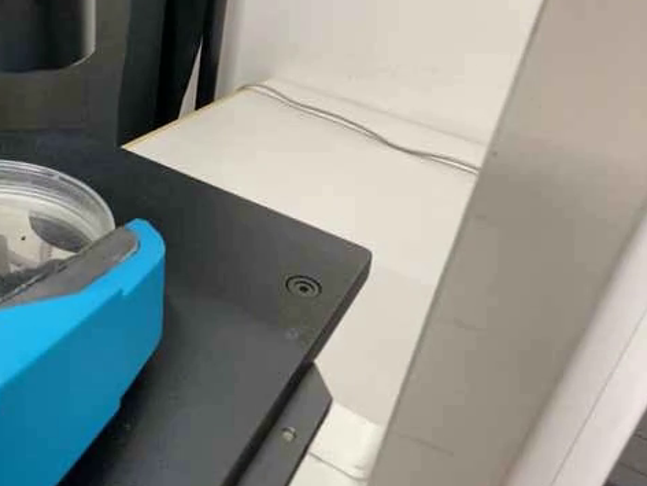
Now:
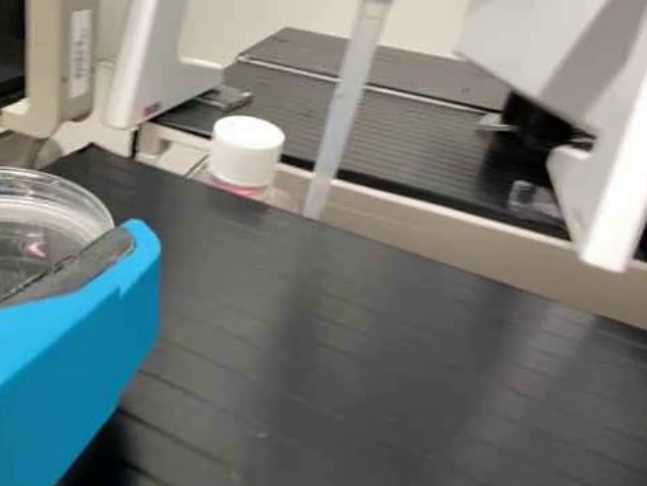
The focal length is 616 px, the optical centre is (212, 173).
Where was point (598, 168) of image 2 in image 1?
out of view
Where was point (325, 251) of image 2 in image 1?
out of view
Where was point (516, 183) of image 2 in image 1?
out of view
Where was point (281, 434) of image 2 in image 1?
out of view
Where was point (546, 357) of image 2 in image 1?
out of view
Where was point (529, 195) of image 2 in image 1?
out of view
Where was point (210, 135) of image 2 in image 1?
out of view
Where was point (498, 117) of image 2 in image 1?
out of view
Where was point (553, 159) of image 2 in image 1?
out of view
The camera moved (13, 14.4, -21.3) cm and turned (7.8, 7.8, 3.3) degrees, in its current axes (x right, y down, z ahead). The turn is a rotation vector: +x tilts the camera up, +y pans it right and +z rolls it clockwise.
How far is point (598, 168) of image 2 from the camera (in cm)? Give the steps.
Same point in image 1: out of view, so can't triangulate
Depth by eye ≈ 31.8 cm
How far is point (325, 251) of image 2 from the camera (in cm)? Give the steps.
Same point in image 1: out of view, so can't triangulate
Depth by eye ≈ 28.7 cm
